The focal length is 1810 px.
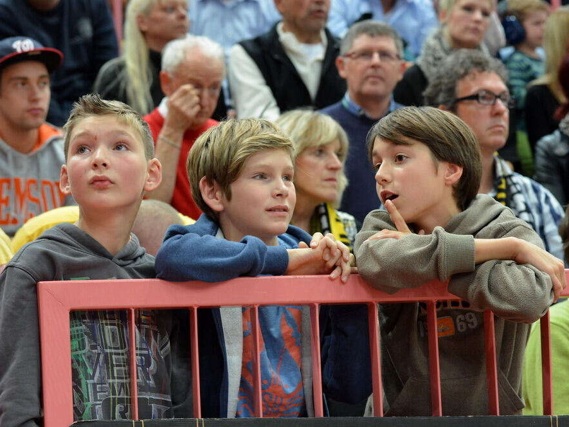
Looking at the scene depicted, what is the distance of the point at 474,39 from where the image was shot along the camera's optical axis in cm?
1210

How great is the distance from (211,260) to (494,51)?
29.5 feet

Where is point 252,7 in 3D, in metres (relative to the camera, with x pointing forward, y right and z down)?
(13.04, -0.23, -1.48)

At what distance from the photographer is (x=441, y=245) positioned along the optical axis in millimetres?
4606

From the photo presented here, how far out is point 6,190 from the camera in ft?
29.8

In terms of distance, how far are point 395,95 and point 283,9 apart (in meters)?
0.90

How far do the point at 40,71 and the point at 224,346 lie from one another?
4.91m

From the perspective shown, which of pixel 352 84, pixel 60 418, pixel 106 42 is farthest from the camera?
pixel 106 42

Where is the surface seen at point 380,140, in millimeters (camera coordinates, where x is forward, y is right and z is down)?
(5290, 279, -213)

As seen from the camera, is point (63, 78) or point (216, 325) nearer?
point (216, 325)

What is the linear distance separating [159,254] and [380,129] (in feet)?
2.76

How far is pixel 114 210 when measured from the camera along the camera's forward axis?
5.32 m

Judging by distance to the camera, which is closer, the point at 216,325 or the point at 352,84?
the point at 216,325

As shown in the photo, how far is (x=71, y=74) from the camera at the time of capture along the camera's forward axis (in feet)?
38.3

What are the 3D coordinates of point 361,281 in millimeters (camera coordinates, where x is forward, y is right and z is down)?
(4731, 201, 179)

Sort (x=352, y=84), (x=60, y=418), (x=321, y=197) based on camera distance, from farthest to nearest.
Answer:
(x=352, y=84) → (x=321, y=197) → (x=60, y=418)

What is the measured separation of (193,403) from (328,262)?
0.52m

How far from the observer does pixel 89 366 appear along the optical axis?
15.7 feet

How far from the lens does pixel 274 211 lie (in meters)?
5.27

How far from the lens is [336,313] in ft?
17.1

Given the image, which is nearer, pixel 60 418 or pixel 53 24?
pixel 60 418

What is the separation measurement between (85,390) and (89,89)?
23.5 feet

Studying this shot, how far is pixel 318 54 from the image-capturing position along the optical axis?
11399 mm
